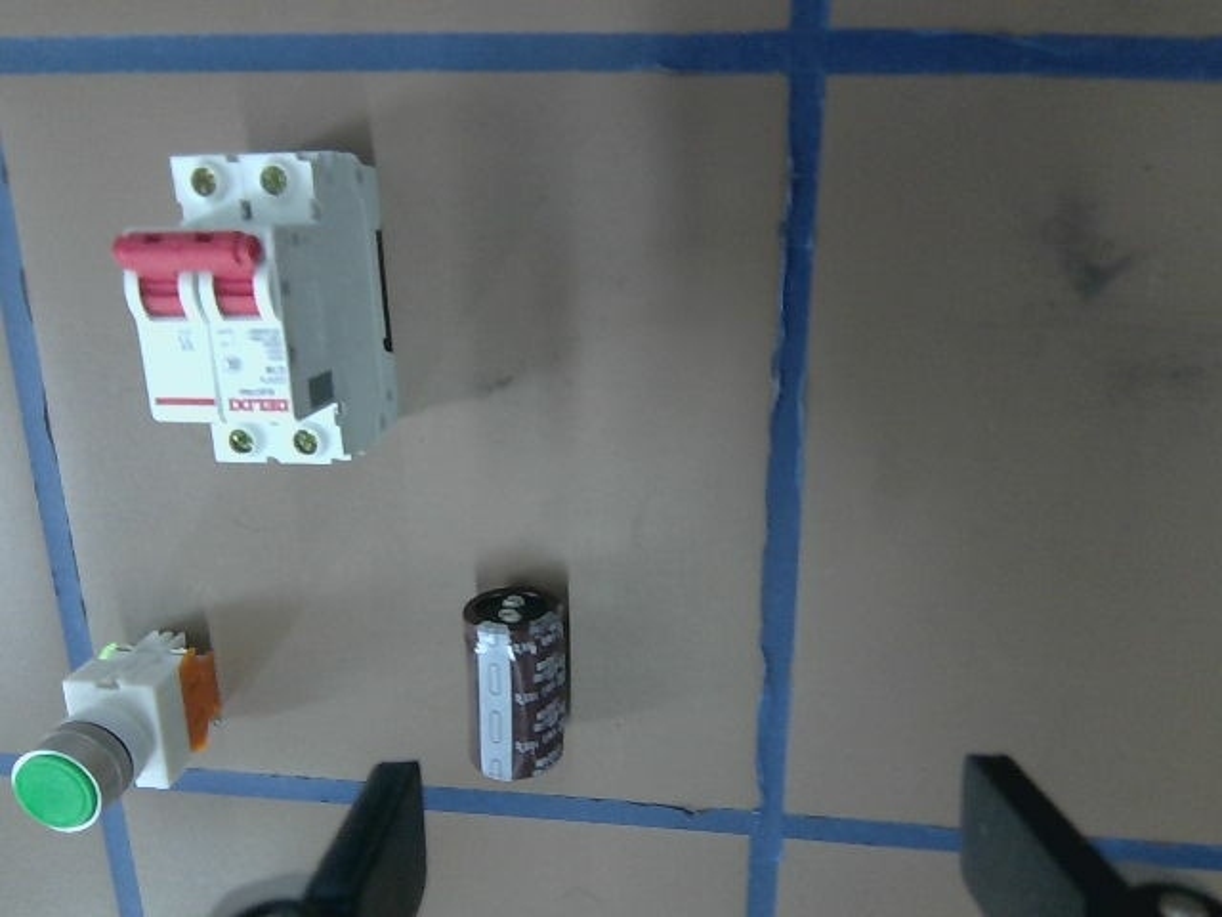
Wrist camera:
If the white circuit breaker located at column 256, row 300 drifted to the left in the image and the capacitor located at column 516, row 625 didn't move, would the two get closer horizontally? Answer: no
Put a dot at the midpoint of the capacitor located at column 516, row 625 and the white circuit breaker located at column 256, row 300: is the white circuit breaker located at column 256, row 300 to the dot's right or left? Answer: left
